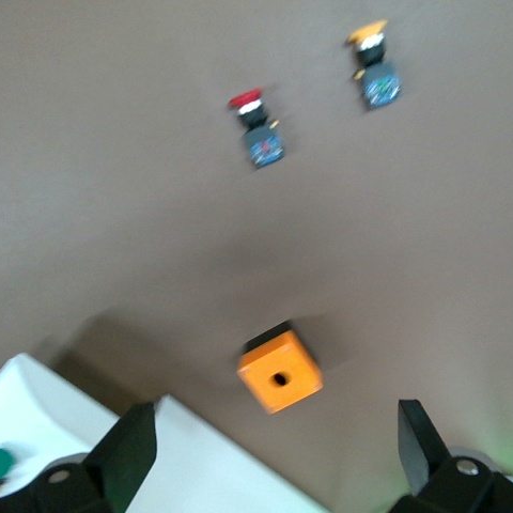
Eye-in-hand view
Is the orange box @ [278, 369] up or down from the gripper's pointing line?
down

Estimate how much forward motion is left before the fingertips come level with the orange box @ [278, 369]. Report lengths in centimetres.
33.4 cm

